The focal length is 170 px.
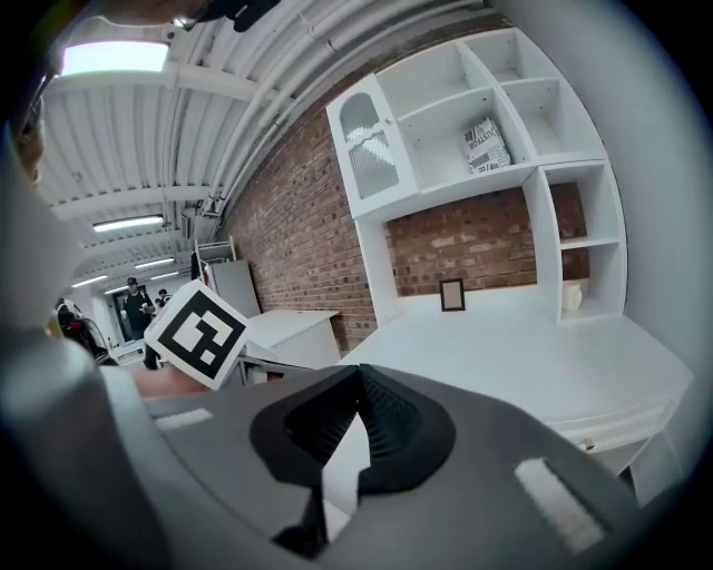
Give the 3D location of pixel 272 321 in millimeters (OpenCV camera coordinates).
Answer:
(-778, 353, 1427)

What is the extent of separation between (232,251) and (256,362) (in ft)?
9.965

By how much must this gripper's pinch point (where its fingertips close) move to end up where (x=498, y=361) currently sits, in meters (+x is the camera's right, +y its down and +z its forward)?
(0.372, 0.150, 0.228)

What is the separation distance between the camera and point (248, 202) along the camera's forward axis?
191.7 cm

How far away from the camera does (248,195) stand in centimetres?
188.9

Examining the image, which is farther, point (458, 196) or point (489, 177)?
point (458, 196)

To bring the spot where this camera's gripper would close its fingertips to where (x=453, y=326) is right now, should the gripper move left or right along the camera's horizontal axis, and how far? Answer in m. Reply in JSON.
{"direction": "right", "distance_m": 0.382}

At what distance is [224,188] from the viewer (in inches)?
69.31

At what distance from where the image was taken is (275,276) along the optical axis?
1.823 metres

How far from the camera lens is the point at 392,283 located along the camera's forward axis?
2.939 ft

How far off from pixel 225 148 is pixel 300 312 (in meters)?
2.281

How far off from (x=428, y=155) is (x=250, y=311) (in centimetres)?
249.1

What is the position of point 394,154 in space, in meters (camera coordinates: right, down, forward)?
(0.138, -0.469, 0.517)

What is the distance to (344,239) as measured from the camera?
45.12 inches

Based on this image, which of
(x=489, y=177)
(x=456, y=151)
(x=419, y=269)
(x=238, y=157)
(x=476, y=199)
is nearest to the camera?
(x=489, y=177)

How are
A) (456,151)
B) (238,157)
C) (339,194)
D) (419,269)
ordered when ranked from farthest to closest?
(238,157), (339,194), (419,269), (456,151)

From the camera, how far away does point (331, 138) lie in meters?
1.001

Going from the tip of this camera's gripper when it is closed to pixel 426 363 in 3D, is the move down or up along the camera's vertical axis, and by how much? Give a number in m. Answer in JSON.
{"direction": "down", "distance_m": 0.176}

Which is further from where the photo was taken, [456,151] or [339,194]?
[339,194]

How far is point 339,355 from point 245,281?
171.7cm

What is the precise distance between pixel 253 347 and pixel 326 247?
3.555 ft

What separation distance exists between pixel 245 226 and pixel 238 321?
2614mm

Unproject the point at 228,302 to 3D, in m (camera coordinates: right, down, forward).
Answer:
(-1.649, 0.250, 1.850)

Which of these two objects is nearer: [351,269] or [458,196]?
[458,196]

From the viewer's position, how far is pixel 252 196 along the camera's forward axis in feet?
6.032

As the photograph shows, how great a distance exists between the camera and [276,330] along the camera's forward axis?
113.5cm

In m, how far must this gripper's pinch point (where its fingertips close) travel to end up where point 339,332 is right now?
1.349
